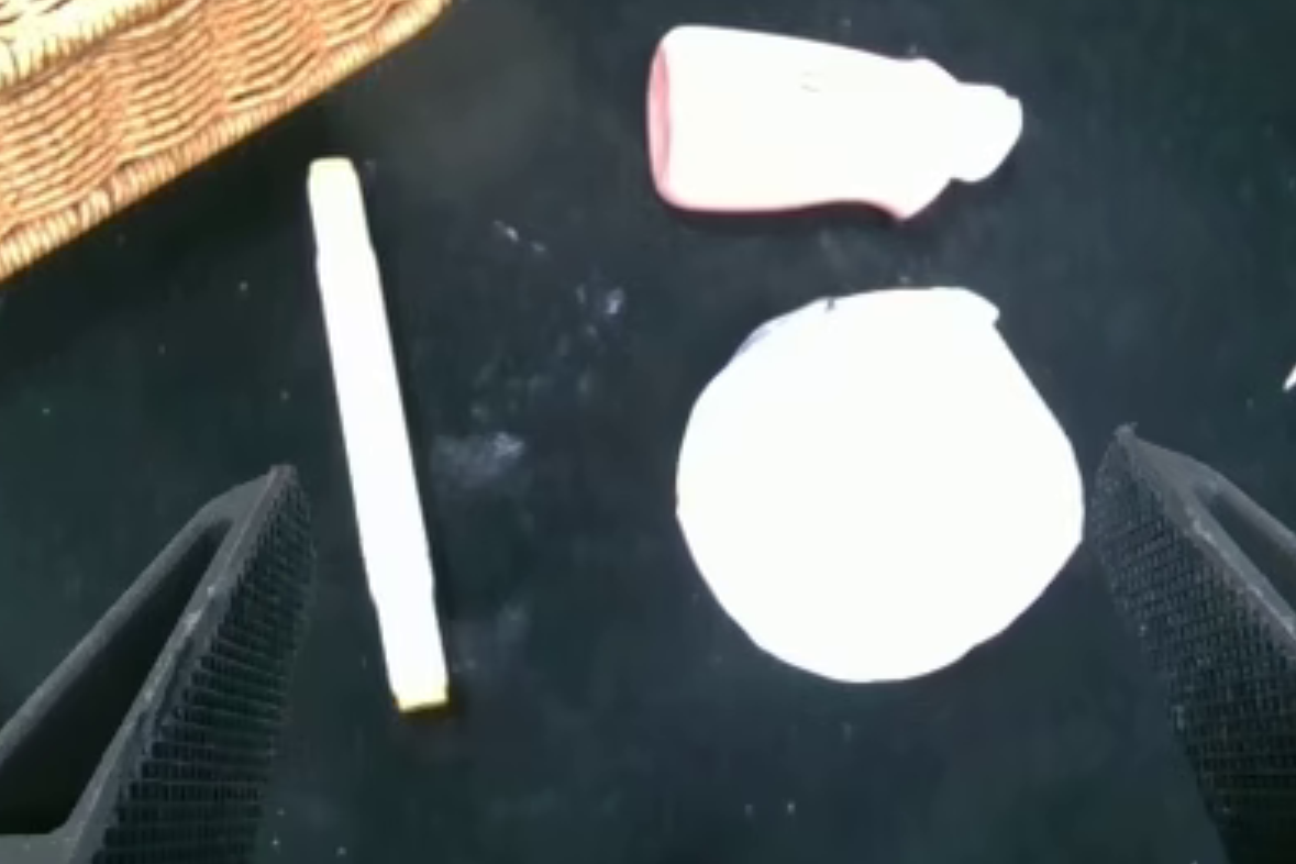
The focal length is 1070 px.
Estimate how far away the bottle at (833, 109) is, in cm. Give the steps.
Physical span ~ 4.9 cm
Edges: (831, 203), (836, 45)
Span in the image = sqrt((836 - 831)**2 + (203 - 45)**2) = 158 px
Distance from the camera = focal length * physical span / span in the image = 1070 * 4.9 / 158 = 33.2 cm
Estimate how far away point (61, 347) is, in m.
0.276
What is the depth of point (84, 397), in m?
0.274
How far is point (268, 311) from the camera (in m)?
0.290
